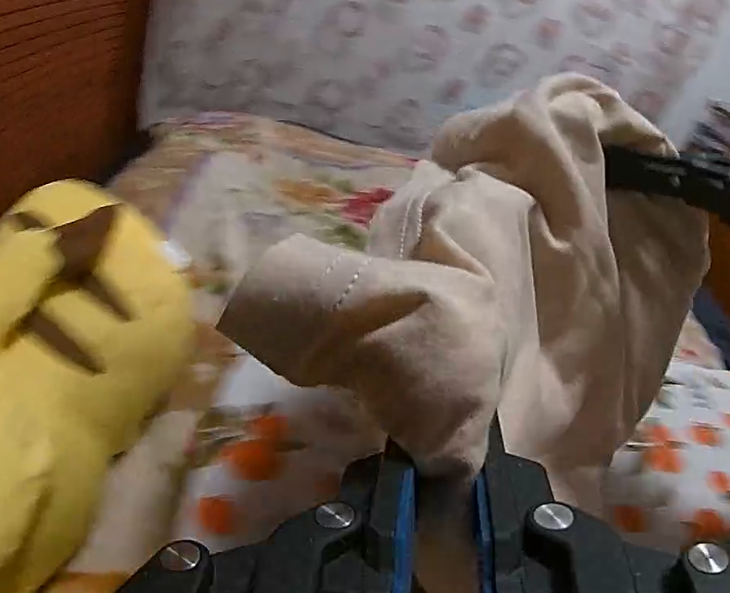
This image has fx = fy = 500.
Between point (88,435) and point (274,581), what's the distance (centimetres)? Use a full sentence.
Measured point to point, point (88,435) and point (274,581) are 37 cm apart.
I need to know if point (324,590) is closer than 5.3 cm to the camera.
nope
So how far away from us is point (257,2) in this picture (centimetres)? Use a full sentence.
In this image, the depth of point (257,2) is roughly 166 cm.
